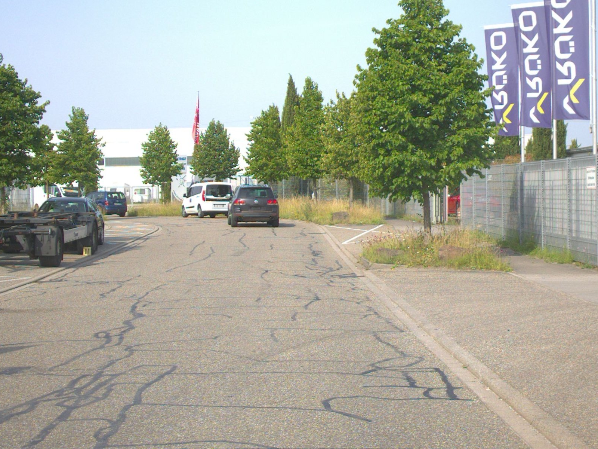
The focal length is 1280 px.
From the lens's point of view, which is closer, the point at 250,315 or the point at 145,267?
the point at 250,315

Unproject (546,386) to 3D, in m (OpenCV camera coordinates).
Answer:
(1.98, 1.29, 10.24)

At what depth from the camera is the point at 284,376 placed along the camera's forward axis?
1120cm

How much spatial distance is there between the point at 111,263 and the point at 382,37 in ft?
26.4

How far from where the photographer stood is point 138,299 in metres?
19.2

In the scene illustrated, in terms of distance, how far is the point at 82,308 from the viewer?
59.8 feet

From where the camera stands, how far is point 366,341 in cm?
1402

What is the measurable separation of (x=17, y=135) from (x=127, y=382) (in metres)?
28.4

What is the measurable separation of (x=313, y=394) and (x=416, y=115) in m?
16.4

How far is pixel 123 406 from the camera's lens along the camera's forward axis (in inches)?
374

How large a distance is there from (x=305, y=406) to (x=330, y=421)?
0.63 meters

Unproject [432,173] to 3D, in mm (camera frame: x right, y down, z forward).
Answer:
(2742, -1033, 26345)

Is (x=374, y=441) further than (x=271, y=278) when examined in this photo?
No

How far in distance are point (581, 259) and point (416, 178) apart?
3.72 m

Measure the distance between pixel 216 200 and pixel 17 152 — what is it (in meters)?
26.7

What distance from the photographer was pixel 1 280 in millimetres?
24423

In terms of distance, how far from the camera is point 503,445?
8199 mm

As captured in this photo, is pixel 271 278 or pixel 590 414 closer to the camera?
pixel 590 414

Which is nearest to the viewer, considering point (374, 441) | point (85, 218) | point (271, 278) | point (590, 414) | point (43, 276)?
point (374, 441)

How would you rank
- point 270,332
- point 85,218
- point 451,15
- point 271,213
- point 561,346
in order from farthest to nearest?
point 271,213, point 85,218, point 451,15, point 270,332, point 561,346

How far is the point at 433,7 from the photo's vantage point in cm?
2690

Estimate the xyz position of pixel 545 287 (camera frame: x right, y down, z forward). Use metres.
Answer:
(3.84, 0.97, 19.97)

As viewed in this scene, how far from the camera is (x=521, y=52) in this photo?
35.0 m
